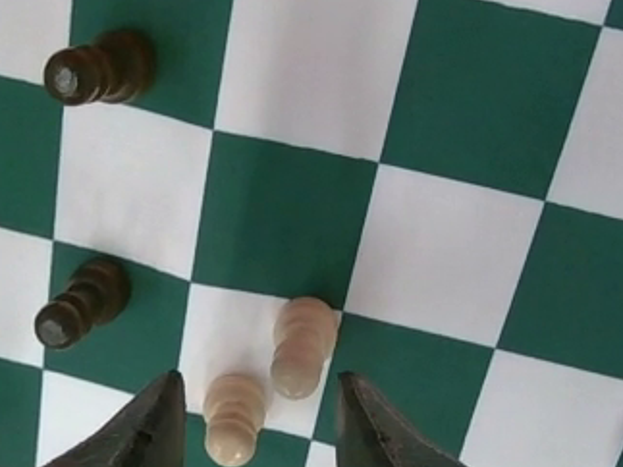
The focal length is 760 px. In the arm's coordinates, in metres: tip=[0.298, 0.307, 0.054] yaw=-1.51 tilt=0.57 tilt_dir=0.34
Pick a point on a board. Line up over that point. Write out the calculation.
Board: at (500, 78)
Where the gripper would land: (279, 342)
Offset right in the image: about 0.044 m
Offset up in the image: about 0.058 m
Image right, in the arm's axes = (cos(yaw), sin(yaw)) = (cos(-1.51), sin(-1.51)) = (0.061, -0.998)
Image up, in the arm's axes = (-sin(yaw), cos(yaw)) = (0.998, 0.061)
Move = offset right * image right + offset up * image up = 0.044 * (0.061, -0.998) + 0.058 * (0.998, 0.061) = (0.061, -0.040) m
New position = tip + move = (0.298, 0.307) + (0.061, -0.040) = (0.359, 0.267) m
Length of the move = sqrt(0.061^2 + (-0.040)^2) = 0.073 m
Lined up to begin with (within 0.02 m)? 0.073 >= 0.02, so no
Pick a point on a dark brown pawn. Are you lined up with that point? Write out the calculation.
Dark brown pawn: at (110, 68)
Where the gripper would land: (279, 342)
Offset right in the image: about -0.034 m
Offset up in the image: about 0.059 m
Image right, in the arm's axes = (cos(yaw), sin(yaw)) = (cos(-1.51), sin(-1.51)) = (0.061, -0.998)
Image up, in the arm's axes = (-sin(yaw), cos(yaw)) = (0.998, 0.061)
Move = offset right * image right + offset up * image up = -0.034 * (0.061, -0.998) + 0.059 * (0.998, 0.061) = (0.057, 0.038) m
New position = tip + move = (0.298, 0.307) + (0.057, 0.038) = (0.355, 0.345) m
Length of the move = sqrt(0.057^2 + 0.038^2) = 0.069 m
Lined up (within 0.02 m)? 0.069 >= 0.02, so no
